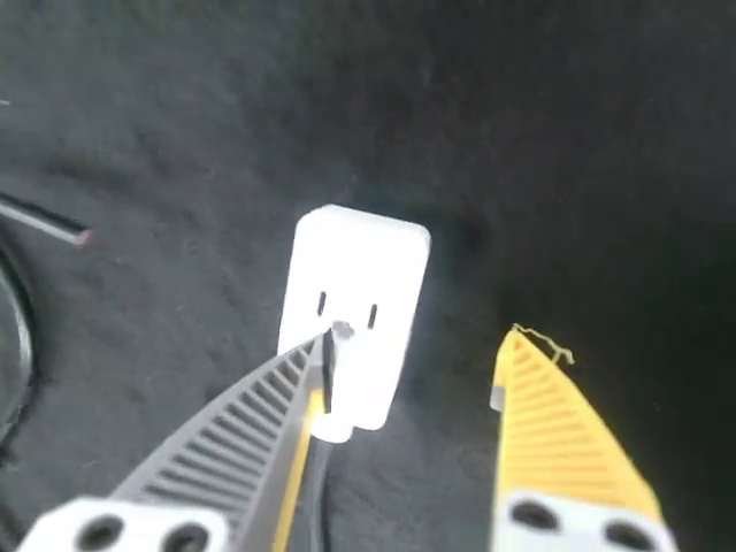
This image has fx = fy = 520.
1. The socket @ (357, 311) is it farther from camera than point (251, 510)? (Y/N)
Y.
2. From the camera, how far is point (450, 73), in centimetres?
Roughly 12.5 centimetres.
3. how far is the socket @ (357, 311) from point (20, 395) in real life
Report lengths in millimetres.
Roughly 113 millimetres.
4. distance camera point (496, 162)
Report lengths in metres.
Roughly 0.128 metres.
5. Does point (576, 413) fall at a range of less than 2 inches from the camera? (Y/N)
N.
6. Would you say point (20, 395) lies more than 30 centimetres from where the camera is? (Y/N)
N.
